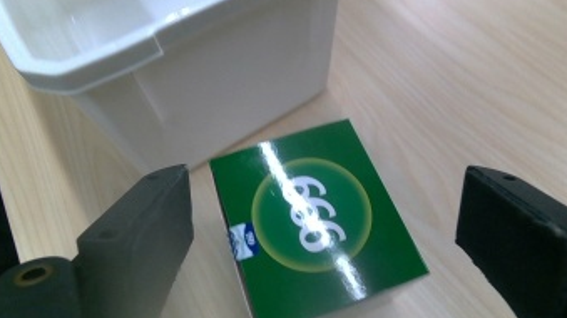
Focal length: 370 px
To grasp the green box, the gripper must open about 74 mm.
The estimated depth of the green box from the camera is 156 mm.
